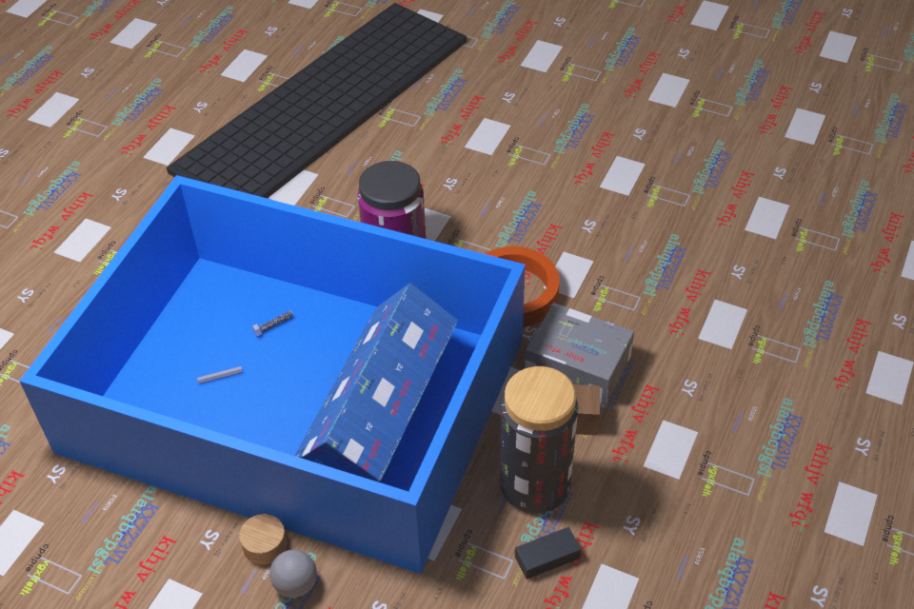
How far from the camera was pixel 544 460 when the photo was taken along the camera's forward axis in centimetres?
108.7

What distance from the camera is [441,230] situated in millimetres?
1417

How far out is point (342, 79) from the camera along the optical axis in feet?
5.190

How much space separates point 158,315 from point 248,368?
0.434 feet

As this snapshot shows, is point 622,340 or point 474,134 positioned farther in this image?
point 474,134

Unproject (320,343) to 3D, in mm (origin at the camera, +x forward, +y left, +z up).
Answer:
(1302, 148, -43)

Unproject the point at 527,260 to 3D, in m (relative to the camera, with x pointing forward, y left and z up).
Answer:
(1.358, -0.080, 0.050)

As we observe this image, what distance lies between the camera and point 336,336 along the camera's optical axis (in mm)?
1309

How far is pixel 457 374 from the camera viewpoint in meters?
1.271

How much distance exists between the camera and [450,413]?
109.4cm

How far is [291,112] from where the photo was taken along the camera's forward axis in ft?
5.043

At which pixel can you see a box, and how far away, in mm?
(379, 385), 1158 mm

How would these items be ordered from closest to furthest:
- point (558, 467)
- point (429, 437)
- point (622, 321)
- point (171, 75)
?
point (558, 467), point (429, 437), point (622, 321), point (171, 75)

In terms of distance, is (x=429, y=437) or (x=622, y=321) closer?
(x=429, y=437)

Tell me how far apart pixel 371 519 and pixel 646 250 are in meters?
0.500

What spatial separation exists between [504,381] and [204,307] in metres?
0.348

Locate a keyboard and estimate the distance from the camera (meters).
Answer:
[320, 104], 1.547 meters

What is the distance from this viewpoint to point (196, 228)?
4.430ft

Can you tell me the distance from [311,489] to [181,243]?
0.393m
